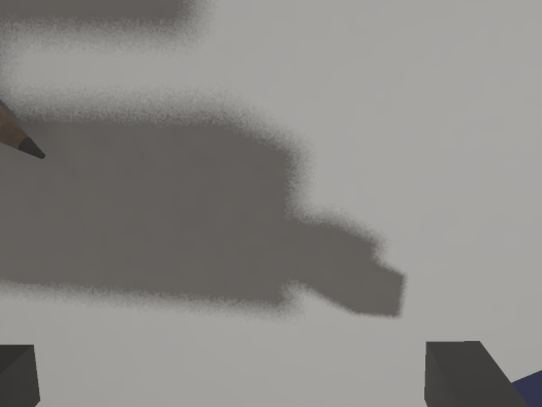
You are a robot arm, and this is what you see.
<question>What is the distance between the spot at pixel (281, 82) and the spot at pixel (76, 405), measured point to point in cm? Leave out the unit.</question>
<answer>14.7</answer>
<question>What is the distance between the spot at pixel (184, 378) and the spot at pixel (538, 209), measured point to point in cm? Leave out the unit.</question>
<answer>12.8</answer>
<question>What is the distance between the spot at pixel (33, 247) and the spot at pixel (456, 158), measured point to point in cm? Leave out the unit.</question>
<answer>13.8</answer>
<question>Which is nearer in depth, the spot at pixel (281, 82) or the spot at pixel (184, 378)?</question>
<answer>spot at pixel (281, 82)</answer>
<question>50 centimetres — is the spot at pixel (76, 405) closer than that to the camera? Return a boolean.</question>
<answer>true</answer>
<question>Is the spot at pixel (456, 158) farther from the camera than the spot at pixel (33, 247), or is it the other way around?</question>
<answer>spot at pixel (33, 247)</answer>
